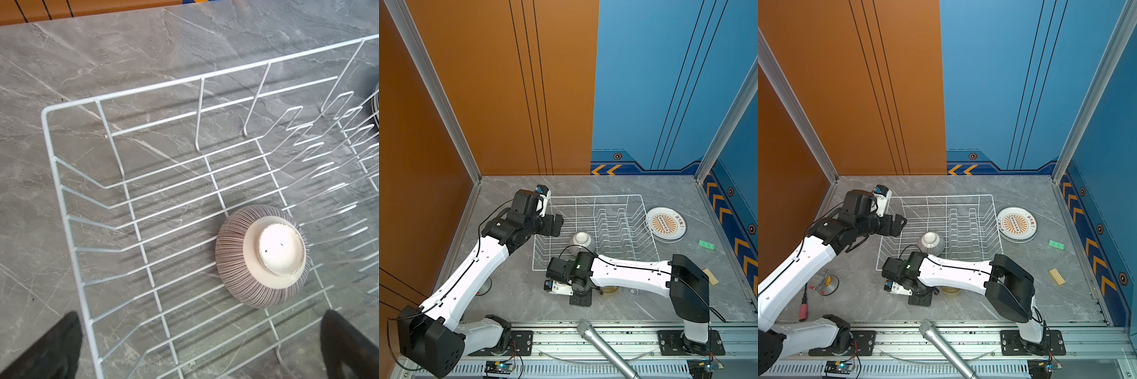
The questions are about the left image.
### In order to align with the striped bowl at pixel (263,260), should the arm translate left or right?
Right.

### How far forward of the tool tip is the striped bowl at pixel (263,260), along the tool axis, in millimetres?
About 123 millimetres.

